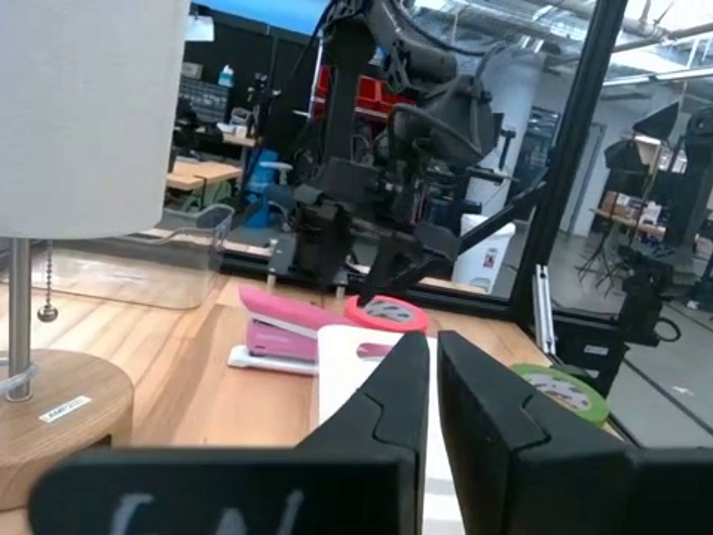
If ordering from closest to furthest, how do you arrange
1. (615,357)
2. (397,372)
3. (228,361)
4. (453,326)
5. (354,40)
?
(397,372), (228,361), (354,40), (453,326), (615,357)

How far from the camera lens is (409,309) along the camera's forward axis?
0.688 metres

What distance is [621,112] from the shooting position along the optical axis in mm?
4821

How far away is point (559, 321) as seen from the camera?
812 mm

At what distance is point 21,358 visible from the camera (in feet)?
1.109

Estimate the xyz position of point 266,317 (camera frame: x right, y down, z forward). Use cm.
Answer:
(-9.0, 5.1, 49.7)

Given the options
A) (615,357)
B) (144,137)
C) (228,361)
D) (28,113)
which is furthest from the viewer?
(615,357)

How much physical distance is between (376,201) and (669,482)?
1.537 ft

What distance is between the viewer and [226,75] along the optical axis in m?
5.208

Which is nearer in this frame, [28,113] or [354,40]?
[28,113]

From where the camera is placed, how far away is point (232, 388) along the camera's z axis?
46.7 centimetres

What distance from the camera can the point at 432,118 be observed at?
0.435 metres

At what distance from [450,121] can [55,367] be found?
38.4 cm

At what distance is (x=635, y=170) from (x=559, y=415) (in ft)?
16.585

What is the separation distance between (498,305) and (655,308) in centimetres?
29.0

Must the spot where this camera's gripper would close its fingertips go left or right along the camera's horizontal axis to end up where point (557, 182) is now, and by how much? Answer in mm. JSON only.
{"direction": "right", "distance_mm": 301}

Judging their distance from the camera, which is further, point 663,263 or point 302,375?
point 663,263

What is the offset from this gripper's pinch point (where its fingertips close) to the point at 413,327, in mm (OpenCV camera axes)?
(59, 60, 527)

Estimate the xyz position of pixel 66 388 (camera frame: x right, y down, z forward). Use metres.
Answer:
(-0.211, 0.089, 0.364)

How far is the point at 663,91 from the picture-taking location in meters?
4.619

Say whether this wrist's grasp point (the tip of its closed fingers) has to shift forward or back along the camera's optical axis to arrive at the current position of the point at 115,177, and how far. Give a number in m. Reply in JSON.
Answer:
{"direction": "forward", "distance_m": 0.164}

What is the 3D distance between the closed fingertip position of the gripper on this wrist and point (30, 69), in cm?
23.1

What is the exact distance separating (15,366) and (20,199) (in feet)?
0.498

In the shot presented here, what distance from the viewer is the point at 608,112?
191.51 inches

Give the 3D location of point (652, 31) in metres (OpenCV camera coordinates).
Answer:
(2.949, -2.346, 4.567)

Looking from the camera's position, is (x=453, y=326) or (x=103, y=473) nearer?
(x=103, y=473)

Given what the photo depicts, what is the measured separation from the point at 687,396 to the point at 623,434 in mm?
2917
